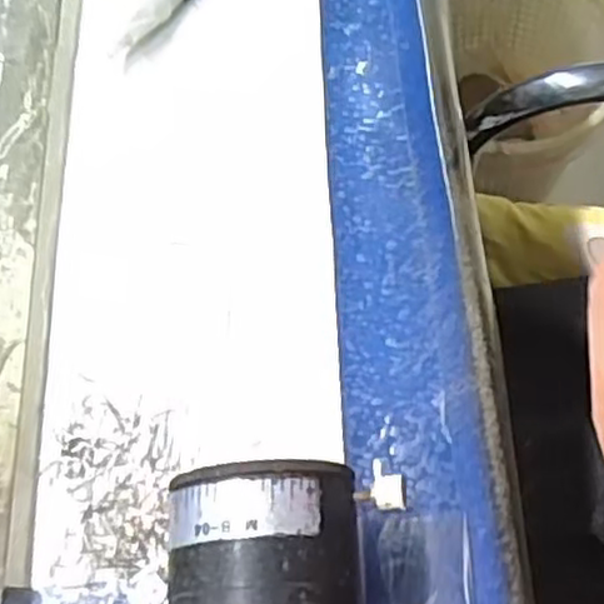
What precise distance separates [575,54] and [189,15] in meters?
0.761

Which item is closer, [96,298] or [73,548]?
[73,548]

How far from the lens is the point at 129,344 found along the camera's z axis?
283 millimetres

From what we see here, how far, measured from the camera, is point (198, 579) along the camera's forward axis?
0.631 feet

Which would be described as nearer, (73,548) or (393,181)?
(73,548)

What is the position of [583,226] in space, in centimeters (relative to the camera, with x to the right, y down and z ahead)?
(19.2, -5.1, 54.9)

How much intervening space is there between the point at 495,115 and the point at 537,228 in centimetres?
11.9

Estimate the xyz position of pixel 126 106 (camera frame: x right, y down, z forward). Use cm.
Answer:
(-6.4, -7.3, 31.8)

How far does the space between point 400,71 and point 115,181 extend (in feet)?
0.366

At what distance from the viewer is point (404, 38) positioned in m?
0.311

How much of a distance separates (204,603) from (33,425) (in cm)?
10.9

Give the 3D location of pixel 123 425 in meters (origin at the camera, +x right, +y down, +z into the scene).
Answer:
(-0.055, 0.039, 0.272)

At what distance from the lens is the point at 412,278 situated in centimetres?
27.6

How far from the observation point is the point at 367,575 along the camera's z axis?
244 millimetres

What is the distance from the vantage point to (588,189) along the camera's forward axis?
0.979m

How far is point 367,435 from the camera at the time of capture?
10.26 inches

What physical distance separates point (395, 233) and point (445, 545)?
104 mm

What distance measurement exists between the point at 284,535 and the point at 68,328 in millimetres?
130

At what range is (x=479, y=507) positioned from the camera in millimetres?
247

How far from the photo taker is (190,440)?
268 mm
